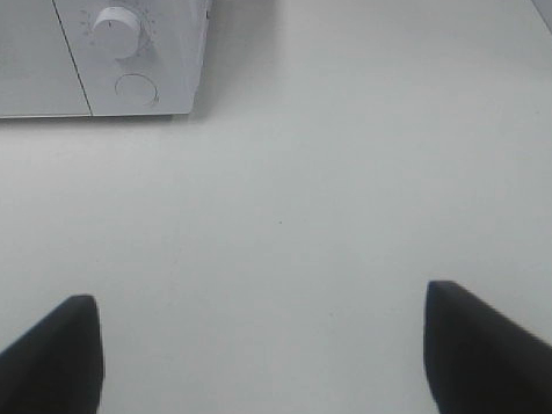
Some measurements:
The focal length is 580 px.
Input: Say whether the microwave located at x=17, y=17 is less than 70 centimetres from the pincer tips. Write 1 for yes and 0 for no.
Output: 1
